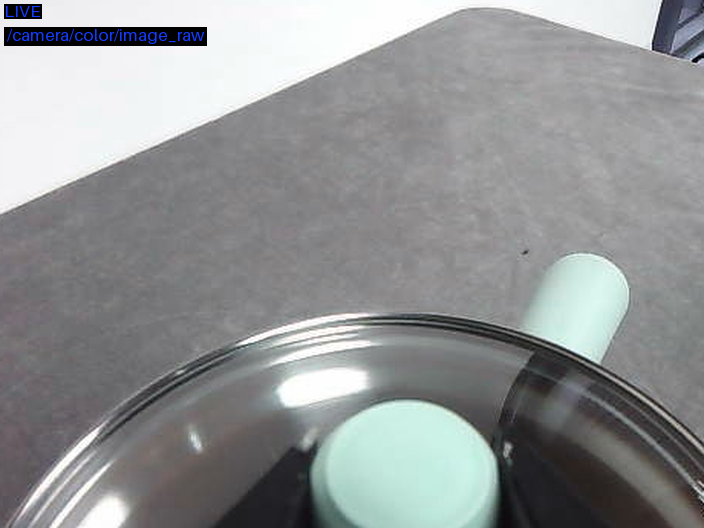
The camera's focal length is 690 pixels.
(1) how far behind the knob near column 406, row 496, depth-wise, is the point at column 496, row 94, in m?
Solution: 0.520
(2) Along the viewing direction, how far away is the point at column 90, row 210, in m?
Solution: 0.490
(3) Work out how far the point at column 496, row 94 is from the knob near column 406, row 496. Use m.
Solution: 0.566
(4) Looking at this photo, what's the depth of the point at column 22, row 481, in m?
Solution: 0.322
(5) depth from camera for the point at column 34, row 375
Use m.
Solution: 0.372
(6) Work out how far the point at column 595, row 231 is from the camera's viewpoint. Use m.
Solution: 0.461
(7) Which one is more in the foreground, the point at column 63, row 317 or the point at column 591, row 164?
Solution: point at column 63, row 317
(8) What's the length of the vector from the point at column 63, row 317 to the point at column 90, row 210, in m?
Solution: 0.108
